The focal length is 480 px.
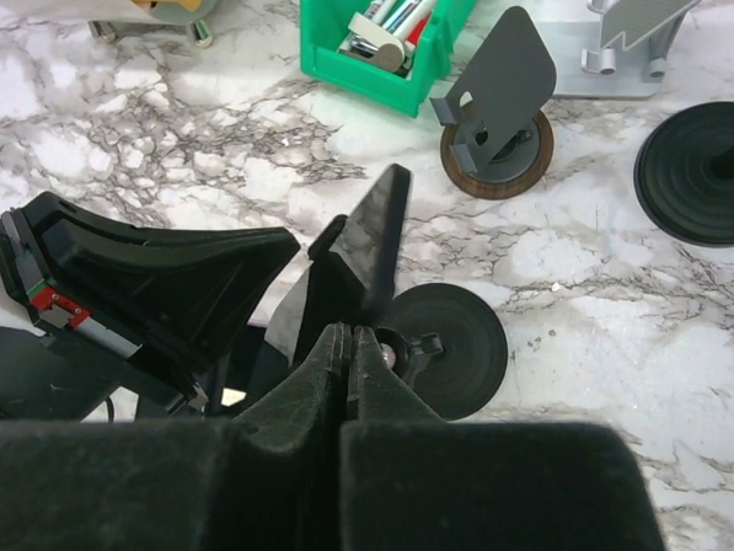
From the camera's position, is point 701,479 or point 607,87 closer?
point 701,479

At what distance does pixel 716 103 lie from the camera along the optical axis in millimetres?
361

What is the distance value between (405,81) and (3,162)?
1.570ft

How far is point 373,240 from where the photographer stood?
0.600 feet

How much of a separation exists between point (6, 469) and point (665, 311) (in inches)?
16.45

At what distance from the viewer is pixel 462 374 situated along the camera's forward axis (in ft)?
1.260

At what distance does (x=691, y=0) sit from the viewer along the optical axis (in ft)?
0.917

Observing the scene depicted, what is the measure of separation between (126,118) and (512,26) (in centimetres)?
41.2

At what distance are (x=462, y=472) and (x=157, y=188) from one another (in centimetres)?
52.2

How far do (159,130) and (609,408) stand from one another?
49.6 cm

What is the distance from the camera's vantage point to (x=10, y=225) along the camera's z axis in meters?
0.194

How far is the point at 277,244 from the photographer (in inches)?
10.17

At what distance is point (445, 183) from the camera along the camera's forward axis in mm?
420

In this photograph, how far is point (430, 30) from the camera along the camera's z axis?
35.7 cm

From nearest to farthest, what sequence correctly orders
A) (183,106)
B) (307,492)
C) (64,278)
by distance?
(307,492), (64,278), (183,106)

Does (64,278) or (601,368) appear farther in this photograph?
(601,368)

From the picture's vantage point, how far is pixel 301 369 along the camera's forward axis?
10.5 cm

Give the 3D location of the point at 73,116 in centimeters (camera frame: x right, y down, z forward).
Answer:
(-32.9, -17.8, 53.5)

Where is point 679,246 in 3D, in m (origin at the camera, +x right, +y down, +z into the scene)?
(0.242, -0.022, 0.368)

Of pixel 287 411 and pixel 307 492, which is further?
pixel 287 411

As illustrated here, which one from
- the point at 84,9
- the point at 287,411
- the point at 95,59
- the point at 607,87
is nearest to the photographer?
the point at 287,411

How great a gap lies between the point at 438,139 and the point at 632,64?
0.546ft

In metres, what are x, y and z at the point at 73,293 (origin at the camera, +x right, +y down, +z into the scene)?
(-0.105, 0.006, 0.171)
